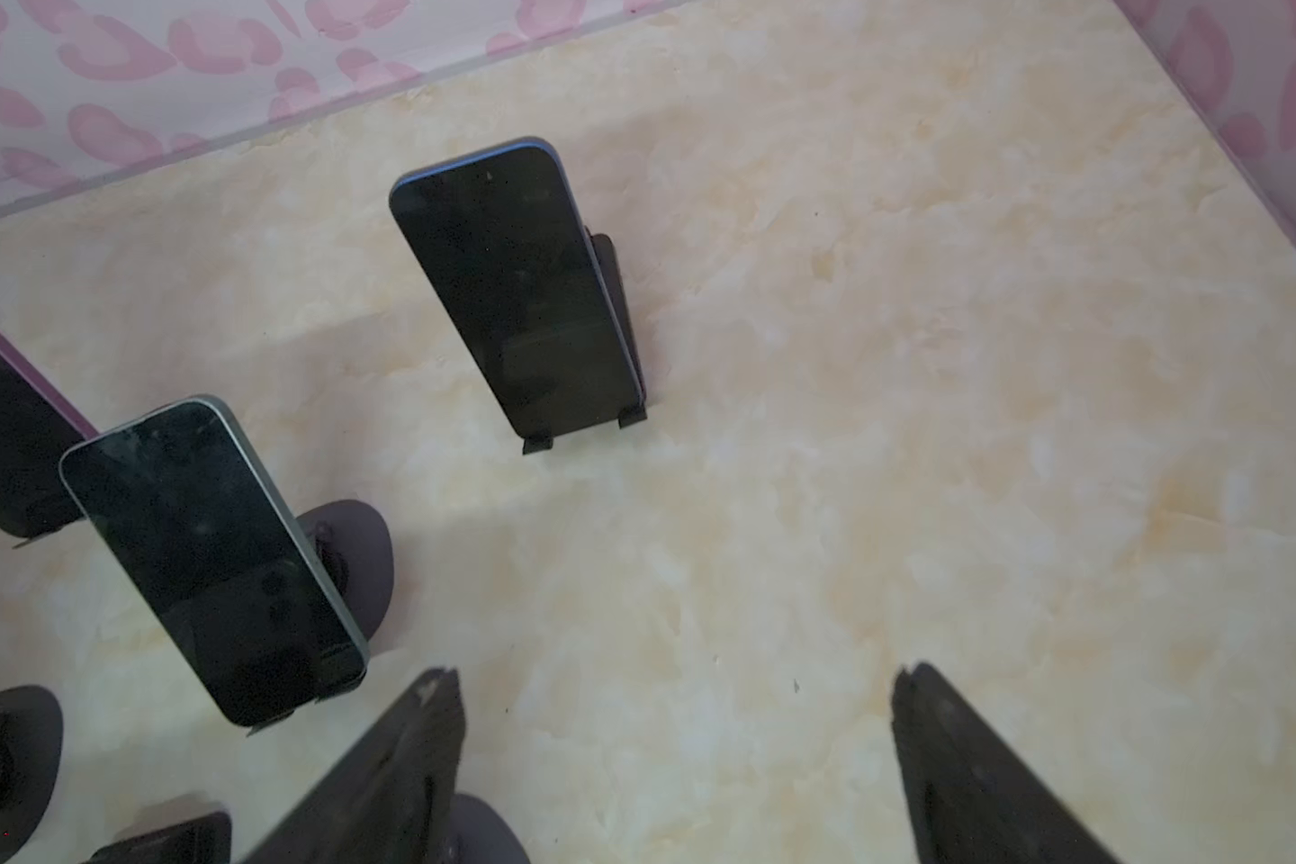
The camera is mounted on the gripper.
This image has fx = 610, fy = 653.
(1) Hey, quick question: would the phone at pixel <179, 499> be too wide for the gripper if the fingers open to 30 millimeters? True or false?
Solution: True.
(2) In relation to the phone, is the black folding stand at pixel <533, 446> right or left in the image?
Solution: Right.
